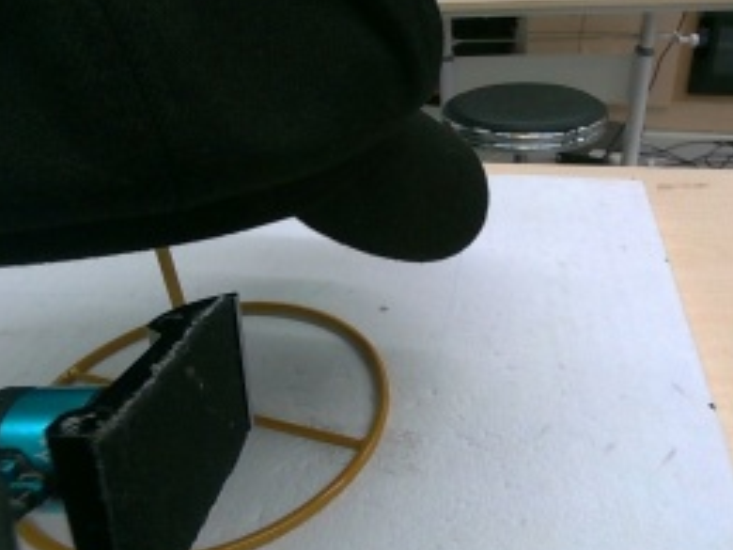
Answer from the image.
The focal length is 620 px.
Query: Which is at a greater distance from the camera, the surface at (413, 492) or the surface at (246, 77)?
Result: surface at (413, 492)
Query: Looking at this photo, what's the depth of the surface at (720, 1)? Use centimetres. No need to be exact. Digits only.
Result: 128
Query: Which is the closer of the two, the surface at (288, 421) or the surface at (201, 38)?
Result: surface at (201, 38)
Query: Checking: how far is the surface at (353, 32) from my camera right now? Use centimetres. No need to be exact. Digits only.
Result: 14
Query: How far is the surface at (246, 77) from the surface at (353, 32)? Use centimetres. No need to be exact. Digits only.
Result: 3
Query: Would you say the surface at (167, 88) lies more than 7cm from where the camera is? Write 1 for yes and 0 for no.
Result: 1
